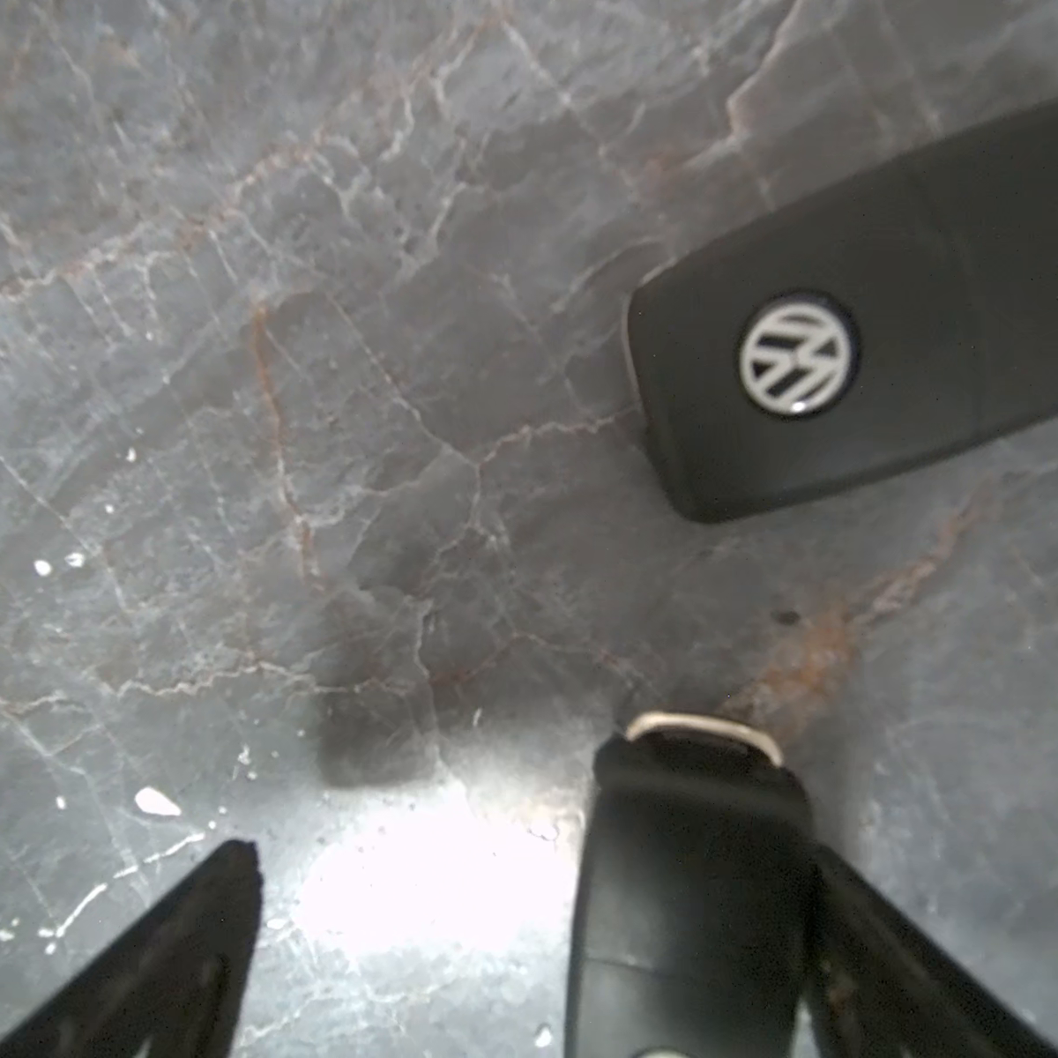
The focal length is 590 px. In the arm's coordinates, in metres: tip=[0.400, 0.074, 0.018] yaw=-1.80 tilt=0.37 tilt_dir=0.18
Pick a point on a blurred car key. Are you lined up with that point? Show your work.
Blurred car key: pixel (697, 899)
Going straight down, the gripper lands at: (541, 835)
Offset right in the image: about 0.024 m
Offset up in the image: about 0.008 m (measured in the arm's xy plane; from this camera angle, the point appears below the landing spot)
Image right, in the arm's axes = (cos(yaw), sin(yaw)) = (cos(-1.80), sin(-1.80)) = (-0.227, -0.974)
Image up, in the arm's axes = (-sin(yaw), cos(yaw)) = (0.974, -0.227)
Move = offset right * image right + offset up * image up = 0.024 * (-0.227, -0.974) + 0.008 * (0.974, -0.227) = (0.002, -0.025) m
Target = tip + move = (0.400, 0.074) + (0.002, -0.025) = (0.402, 0.049) m
Distance to move = sqrt(0.002^2 + (-0.025)^2) = 0.025 m
Lined up (within 0.02 m)? 0.025 >= 0.02, so no
